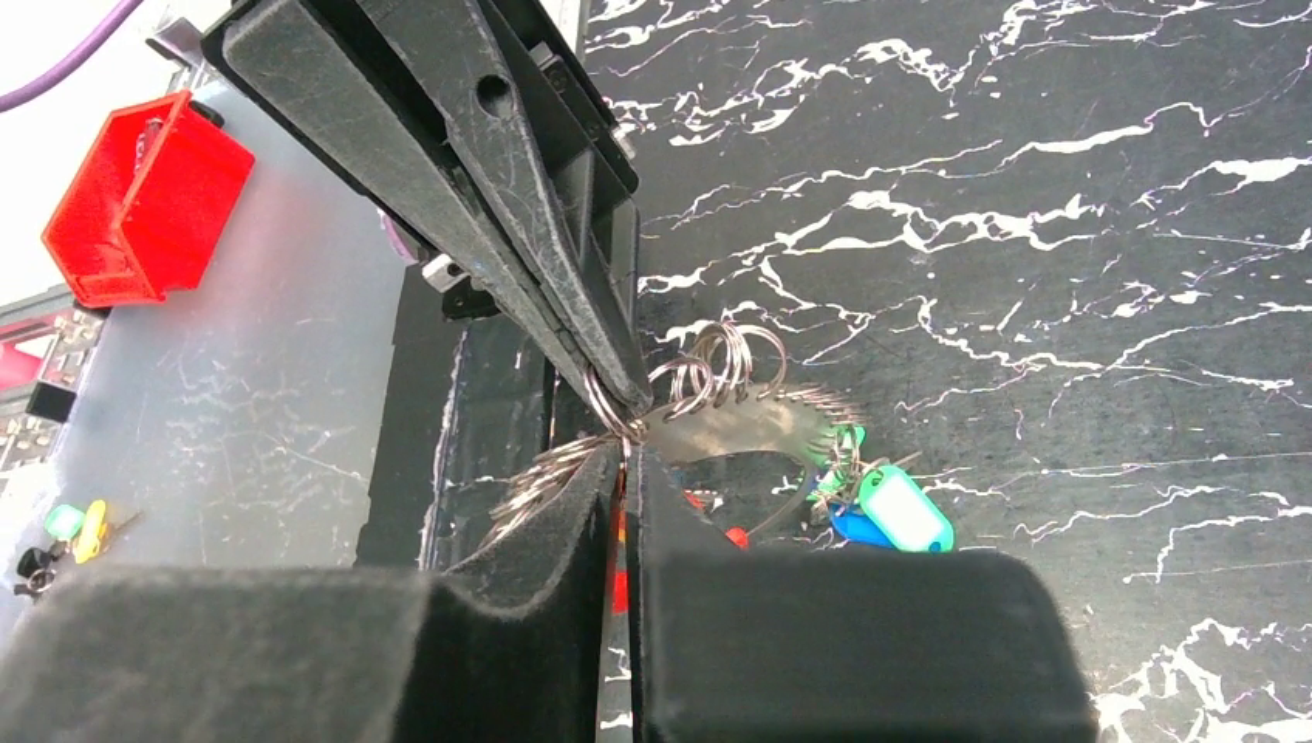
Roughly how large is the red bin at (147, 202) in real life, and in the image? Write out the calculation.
True size ≈ 19.9 cm
Edges: (93, 307), (202, 114)
Size in pixels = sqrt((202 - 93)^2 + (307 - 114)^2) = 222 px
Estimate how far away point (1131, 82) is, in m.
0.324
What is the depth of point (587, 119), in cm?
19.3
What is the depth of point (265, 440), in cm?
47.1
